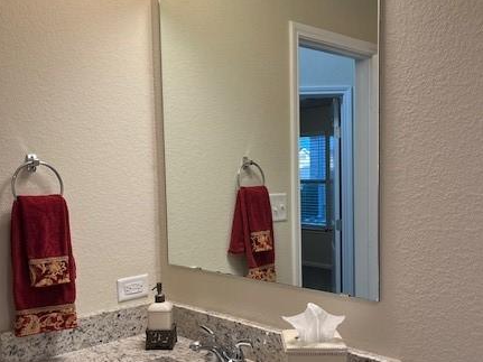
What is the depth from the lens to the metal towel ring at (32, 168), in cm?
149.2
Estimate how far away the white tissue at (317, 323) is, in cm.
117.5
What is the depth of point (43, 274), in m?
1.454
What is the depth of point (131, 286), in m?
1.742
